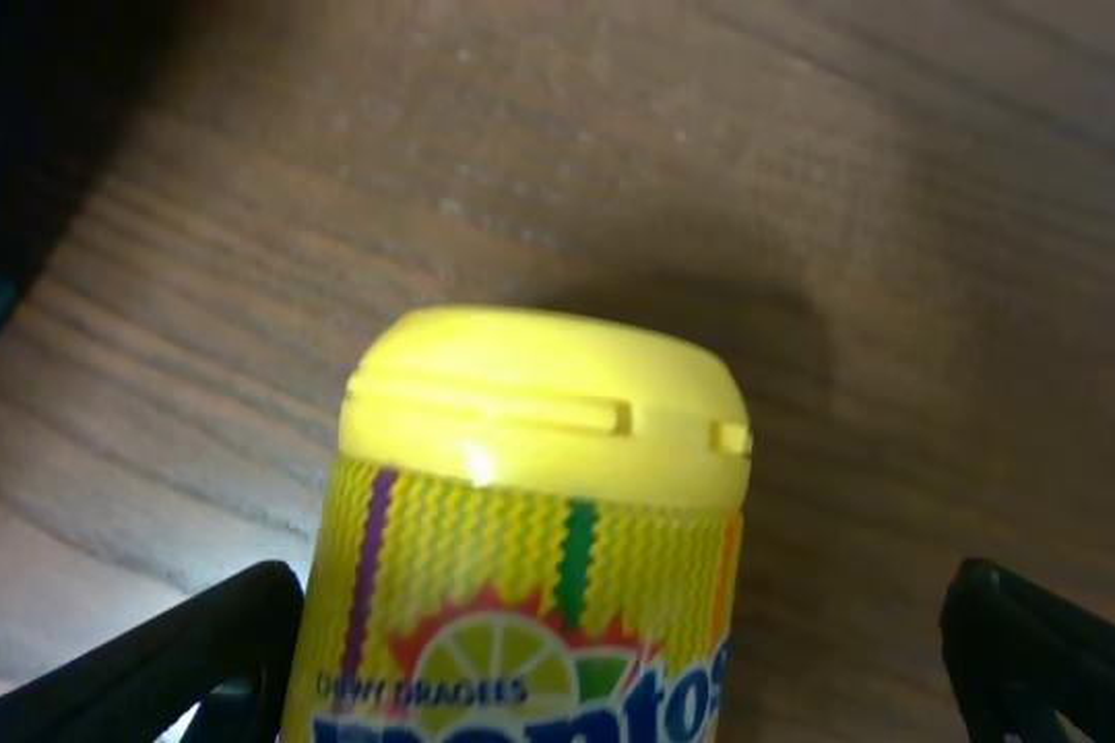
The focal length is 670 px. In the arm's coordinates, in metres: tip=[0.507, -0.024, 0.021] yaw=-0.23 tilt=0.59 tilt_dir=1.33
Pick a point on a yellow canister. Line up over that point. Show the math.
Yellow canister: at (517, 616)
Spot straight below the gripper: (612, 614)
Offset right in the image ≈ -0.009 m
Offset up in the image ≈ 0.005 m
Image right, in the arm's axes = (cos(yaw), sin(yaw)) = (cos(-0.23), sin(-0.23)) = (0.974, -0.228)
Image up, in the arm's axes = (-sin(yaw), cos(yaw)) = (0.228, 0.974)
Move = offset right × image right + offset up × image up = -0.009 × (0.974, -0.228) + 0.005 × (0.228, 0.974) = (-0.008, 0.007) m
Target = tip + move = (0.507, -0.024) + (-0.008, 0.007) = (0.499, -0.017) m
Distance to move = √((-0.008)² + 0.007²) = 0.011 m
Lined up already (within 0.02 m)? 0.011 < 0.02, so yes
